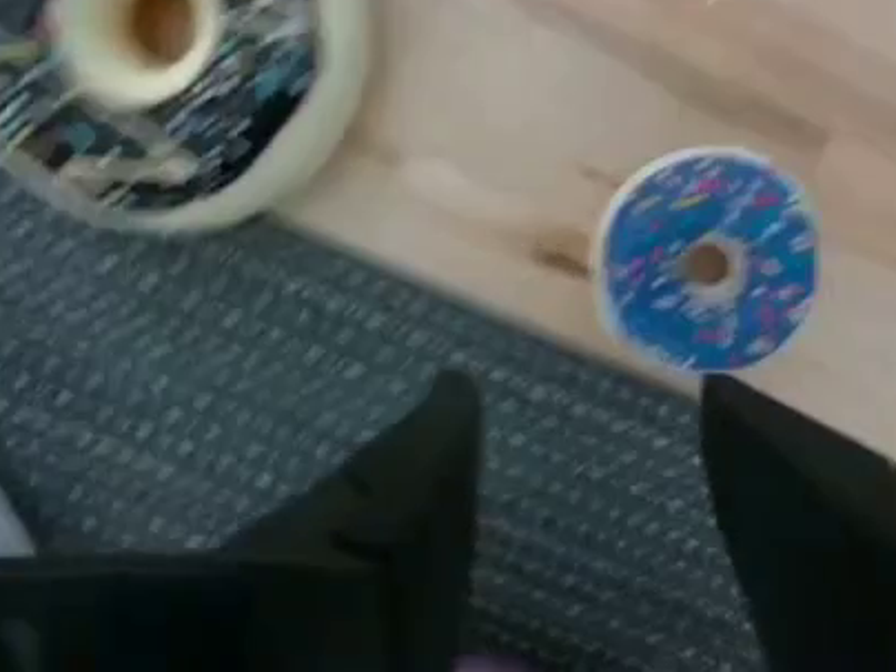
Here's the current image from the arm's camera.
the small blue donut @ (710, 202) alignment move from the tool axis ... 2.8 centimeters to the right; 1.7 centimeters up
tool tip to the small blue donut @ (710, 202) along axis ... 5.1 centimeters
